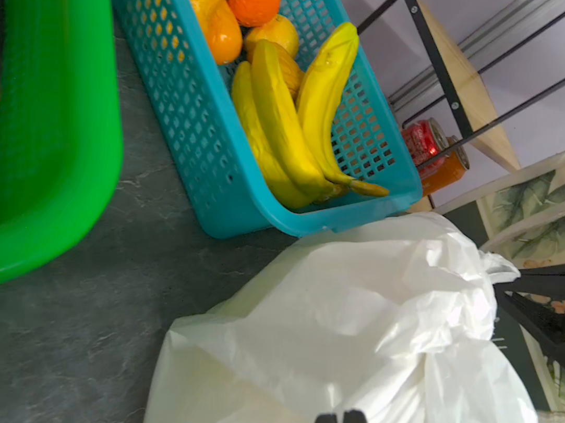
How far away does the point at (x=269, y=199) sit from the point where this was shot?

approximately 20.7 cm

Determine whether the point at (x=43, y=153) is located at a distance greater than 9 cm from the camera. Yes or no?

yes

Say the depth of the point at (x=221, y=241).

approximately 30.8 cm

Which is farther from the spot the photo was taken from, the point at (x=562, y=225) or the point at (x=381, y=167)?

the point at (x=381, y=167)

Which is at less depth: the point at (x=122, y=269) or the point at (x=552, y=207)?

the point at (x=122, y=269)

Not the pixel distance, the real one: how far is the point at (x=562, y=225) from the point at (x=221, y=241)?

approximately 32.4 cm

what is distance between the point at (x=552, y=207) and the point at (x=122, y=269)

approximately 37.7 cm

